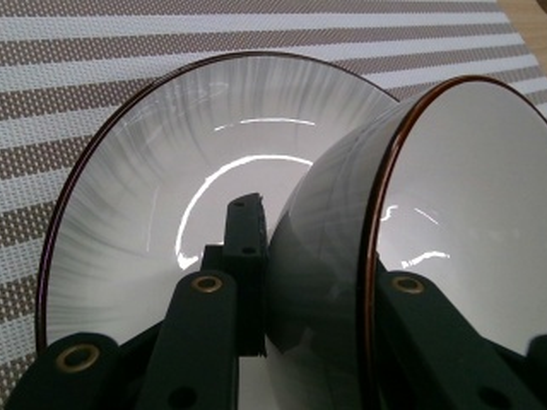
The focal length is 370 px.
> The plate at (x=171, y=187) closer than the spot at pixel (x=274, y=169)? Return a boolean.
true
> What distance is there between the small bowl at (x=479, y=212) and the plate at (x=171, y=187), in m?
Estimated: 0.133 metres.
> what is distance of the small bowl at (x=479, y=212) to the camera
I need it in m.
Estimated at 0.169 metres.
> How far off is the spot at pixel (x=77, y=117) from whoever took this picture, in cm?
Looks like 13.6 centimetres.
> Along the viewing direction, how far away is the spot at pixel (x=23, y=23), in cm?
Approximately 13.9 centimetres.
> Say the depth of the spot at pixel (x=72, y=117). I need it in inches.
Maybe 5.3 inches.
